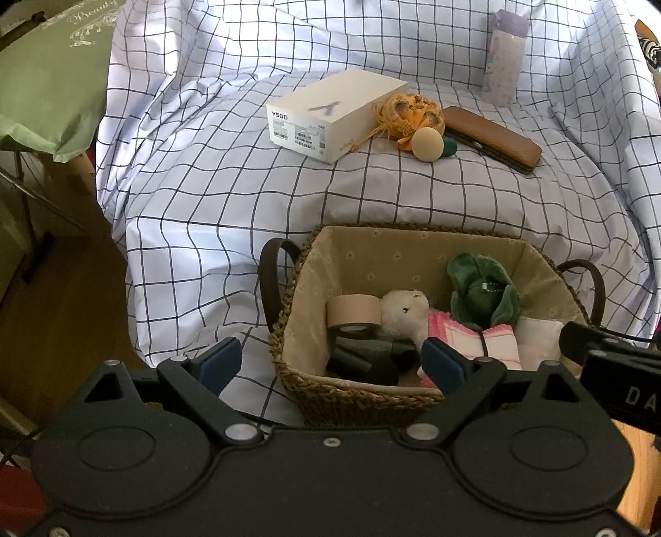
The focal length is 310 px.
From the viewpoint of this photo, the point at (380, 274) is twelve inches away.
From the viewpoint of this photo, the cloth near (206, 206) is twelve inches away.
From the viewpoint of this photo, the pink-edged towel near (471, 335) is eight inches away.
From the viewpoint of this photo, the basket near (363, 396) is six inches away.
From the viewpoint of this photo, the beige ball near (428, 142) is twelve inches away.
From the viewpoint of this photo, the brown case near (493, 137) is thirteen inches away.
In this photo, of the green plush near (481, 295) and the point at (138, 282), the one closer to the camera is the green plush near (481, 295).
